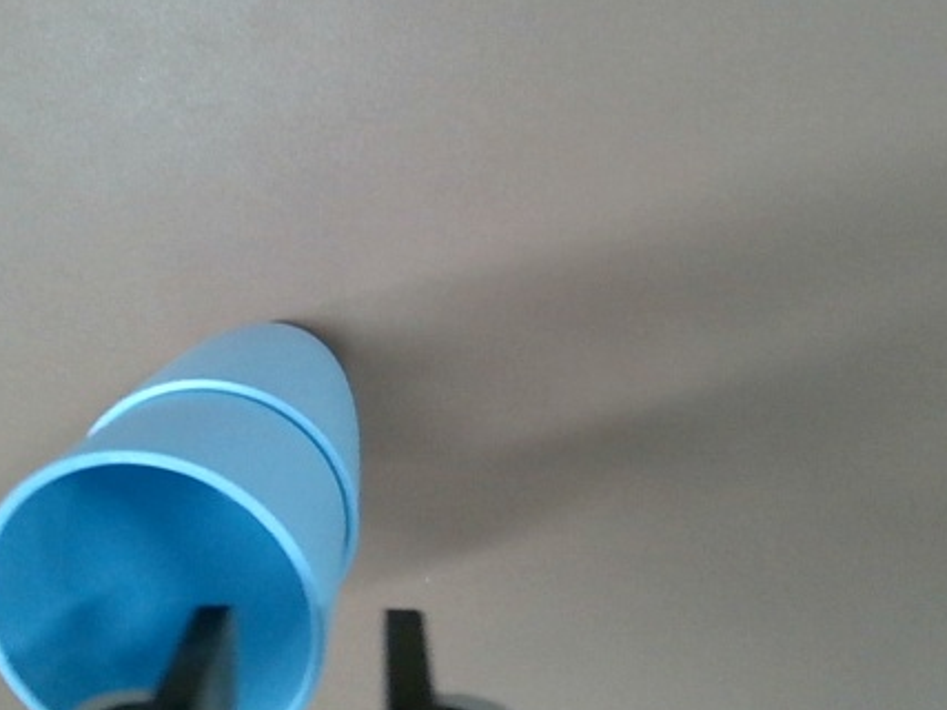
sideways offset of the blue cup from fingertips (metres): left 0.03
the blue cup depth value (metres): 0.25
